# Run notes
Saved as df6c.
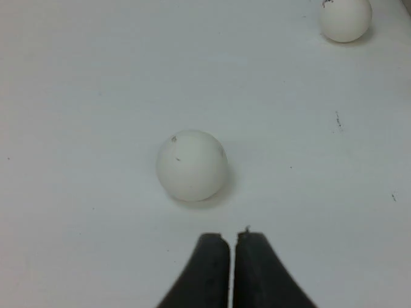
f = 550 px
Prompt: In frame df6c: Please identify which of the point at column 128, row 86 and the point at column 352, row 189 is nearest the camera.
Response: The point at column 352, row 189 is closer.

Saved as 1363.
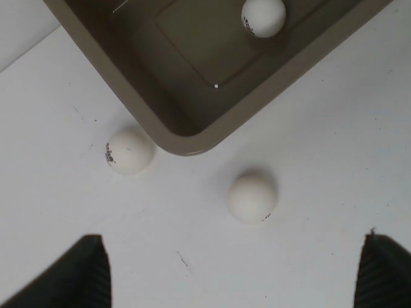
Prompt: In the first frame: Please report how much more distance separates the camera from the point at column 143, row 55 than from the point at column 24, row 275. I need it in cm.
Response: Something like 14.2 cm.

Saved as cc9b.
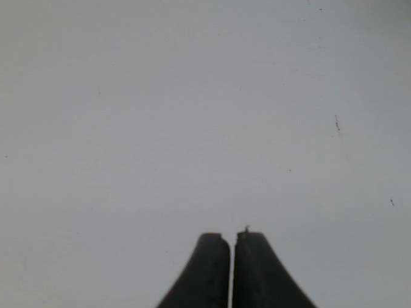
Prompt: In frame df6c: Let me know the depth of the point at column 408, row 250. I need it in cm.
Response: Depth: 28.6 cm.

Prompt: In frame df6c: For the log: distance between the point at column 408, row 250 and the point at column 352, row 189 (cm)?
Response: Estimated: 4.8 cm.

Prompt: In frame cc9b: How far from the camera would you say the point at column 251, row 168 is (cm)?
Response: It's roughly 33.3 cm from the lens.

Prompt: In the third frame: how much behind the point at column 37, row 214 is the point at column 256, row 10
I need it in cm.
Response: About 16.3 cm.

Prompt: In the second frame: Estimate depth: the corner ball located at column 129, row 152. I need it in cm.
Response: It's roughly 46.1 cm from the lens.

